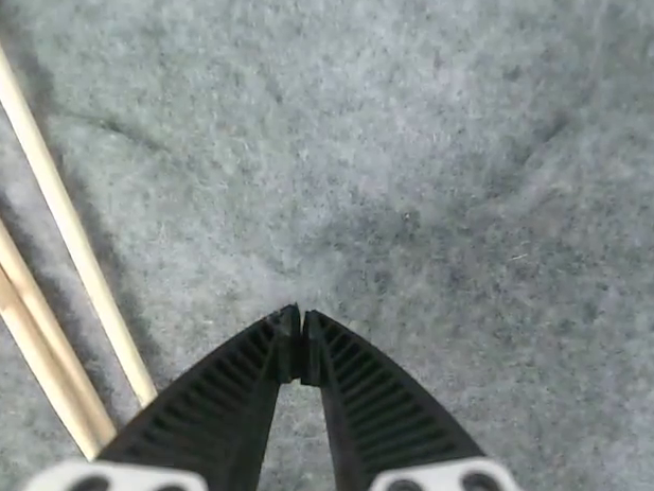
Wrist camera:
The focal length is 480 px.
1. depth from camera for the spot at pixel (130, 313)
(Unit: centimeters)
roughly 15 cm
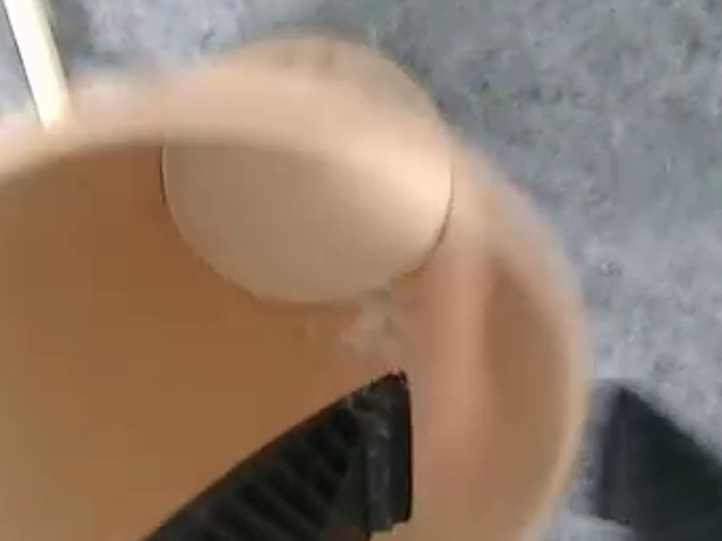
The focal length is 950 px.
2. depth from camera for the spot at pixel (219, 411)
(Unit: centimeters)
roughly 16 cm
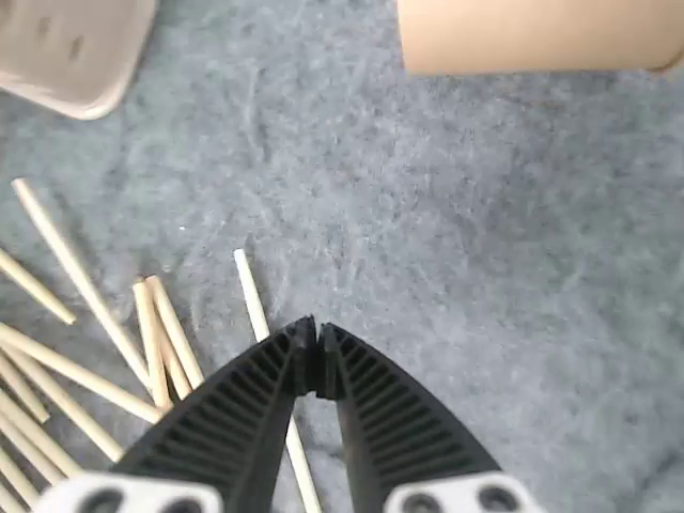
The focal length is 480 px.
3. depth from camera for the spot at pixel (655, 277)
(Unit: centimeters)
roughly 19 cm
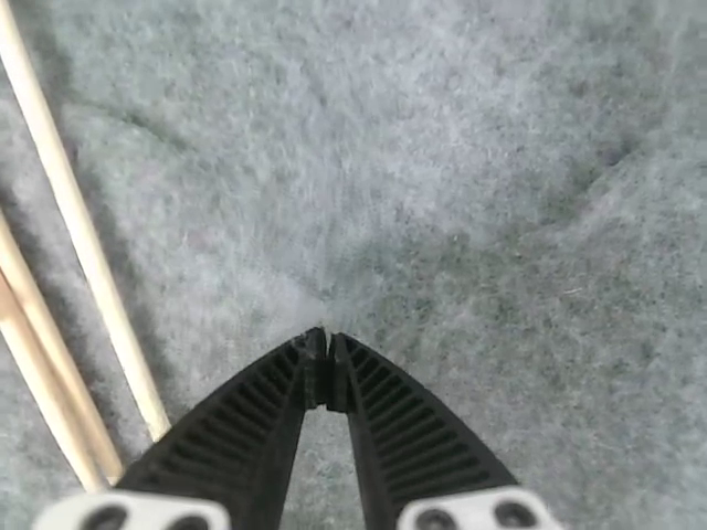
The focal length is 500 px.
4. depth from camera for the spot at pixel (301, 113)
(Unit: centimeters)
roughly 13 cm
